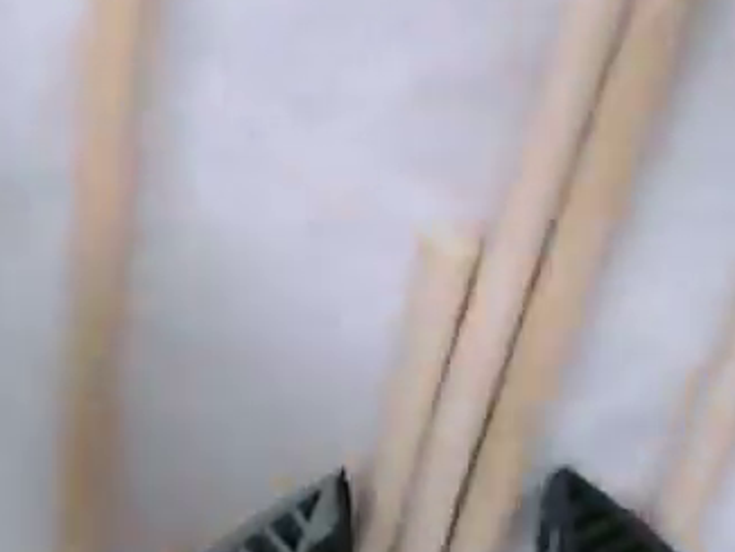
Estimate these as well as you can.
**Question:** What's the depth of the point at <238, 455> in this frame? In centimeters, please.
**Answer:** 13.7 cm, roughly.

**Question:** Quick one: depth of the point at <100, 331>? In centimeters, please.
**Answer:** About 13.2 cm.

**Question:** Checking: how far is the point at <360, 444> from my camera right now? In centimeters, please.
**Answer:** Roughly 13.2 cm.

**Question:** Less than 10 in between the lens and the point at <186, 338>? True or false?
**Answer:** true

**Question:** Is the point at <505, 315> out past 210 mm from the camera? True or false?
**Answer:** false

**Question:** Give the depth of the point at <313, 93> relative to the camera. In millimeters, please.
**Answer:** Depth: 117 mm.

